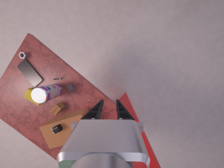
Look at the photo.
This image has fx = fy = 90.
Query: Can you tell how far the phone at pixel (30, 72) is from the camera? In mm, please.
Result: 471 millimetres
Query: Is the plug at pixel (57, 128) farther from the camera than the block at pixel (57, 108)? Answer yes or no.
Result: no
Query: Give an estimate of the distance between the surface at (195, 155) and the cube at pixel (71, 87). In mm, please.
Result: 1851 millimetres
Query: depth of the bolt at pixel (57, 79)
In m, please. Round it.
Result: 0.47 metres
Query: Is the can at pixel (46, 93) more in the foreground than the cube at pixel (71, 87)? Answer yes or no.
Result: yes
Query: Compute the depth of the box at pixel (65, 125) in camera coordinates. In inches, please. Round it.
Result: 17 inches
